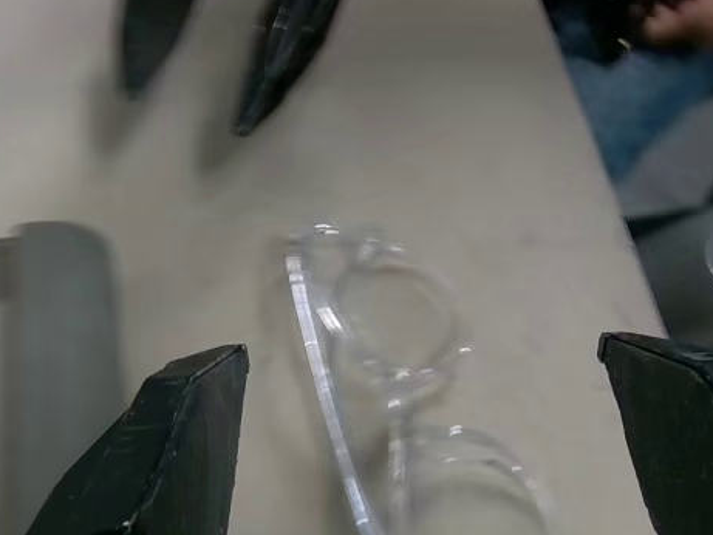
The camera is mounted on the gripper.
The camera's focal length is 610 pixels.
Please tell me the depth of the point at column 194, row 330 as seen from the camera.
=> 17 centimeters
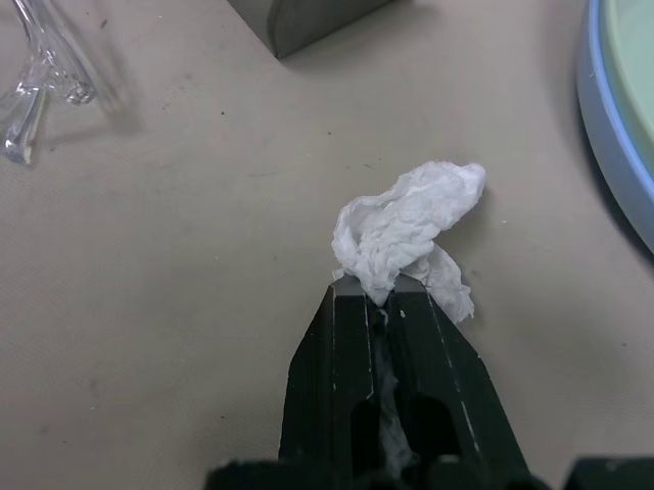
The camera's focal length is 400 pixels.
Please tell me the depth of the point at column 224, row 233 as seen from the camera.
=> 11 centimeters
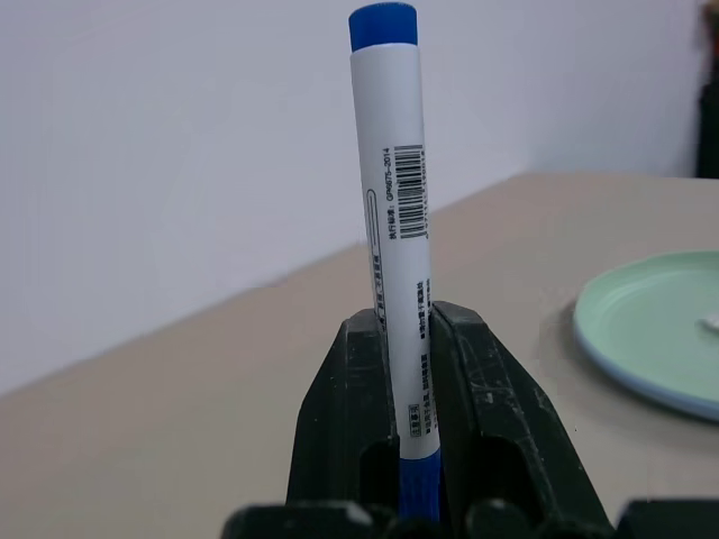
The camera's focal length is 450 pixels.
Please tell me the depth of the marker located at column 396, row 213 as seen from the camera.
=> 9 centimeters
